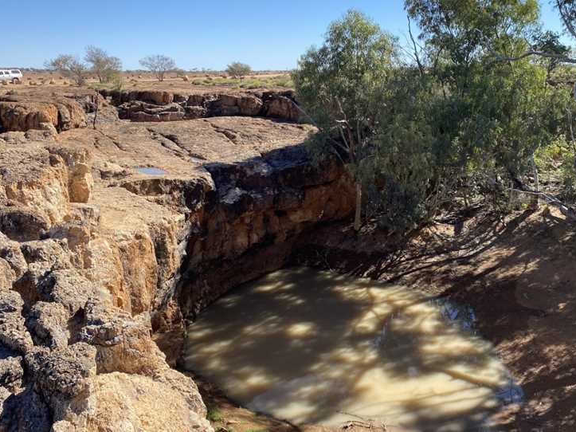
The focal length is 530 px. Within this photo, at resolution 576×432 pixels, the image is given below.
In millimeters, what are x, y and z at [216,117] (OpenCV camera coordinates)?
(-3095, -4245, 22943)

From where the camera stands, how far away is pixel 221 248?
51.8 ft

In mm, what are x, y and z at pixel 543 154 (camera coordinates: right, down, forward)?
(7193, -1737, 14897)

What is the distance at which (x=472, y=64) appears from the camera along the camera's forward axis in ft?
50.0

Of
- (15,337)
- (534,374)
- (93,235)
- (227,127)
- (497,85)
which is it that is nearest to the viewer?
(15,337)

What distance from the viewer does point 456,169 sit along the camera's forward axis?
48.2ft

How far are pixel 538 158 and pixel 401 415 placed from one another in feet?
29.2

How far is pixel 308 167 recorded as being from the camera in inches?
693

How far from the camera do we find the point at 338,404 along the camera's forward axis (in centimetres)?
1072

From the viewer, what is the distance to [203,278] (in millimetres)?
15392

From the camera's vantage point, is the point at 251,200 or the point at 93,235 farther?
the point at 251,200

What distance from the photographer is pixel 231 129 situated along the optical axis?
20797 millimetres

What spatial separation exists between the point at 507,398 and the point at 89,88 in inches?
821

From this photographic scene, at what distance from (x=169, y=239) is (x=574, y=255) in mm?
11292

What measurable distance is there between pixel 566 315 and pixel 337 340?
5.72 metres

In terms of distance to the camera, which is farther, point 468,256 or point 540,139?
point 468,256

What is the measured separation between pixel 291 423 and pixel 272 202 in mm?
7866

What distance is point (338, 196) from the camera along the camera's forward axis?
754 inches

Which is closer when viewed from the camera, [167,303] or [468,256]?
[167,303]

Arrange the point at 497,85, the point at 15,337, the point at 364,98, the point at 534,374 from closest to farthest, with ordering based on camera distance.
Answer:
the point at 15,337, the point at 534,374, the point at 497,85, the point at 364,98

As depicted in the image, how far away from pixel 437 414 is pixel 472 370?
195 cm

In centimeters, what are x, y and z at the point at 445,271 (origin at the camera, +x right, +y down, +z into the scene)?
(486, 171, 1634)

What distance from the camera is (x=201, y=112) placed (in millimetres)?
23151
